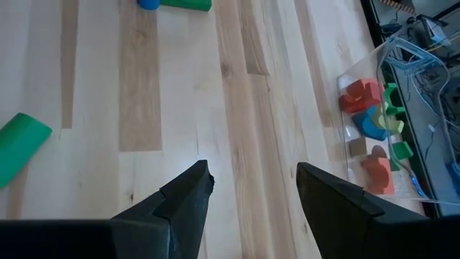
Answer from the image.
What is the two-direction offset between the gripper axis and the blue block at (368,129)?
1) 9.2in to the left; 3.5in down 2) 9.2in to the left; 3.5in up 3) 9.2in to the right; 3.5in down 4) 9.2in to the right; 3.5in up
3
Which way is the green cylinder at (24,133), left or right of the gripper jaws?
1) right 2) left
2
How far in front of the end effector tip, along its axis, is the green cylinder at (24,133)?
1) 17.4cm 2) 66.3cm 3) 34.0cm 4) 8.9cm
4
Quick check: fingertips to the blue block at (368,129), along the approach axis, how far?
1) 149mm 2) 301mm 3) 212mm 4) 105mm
2
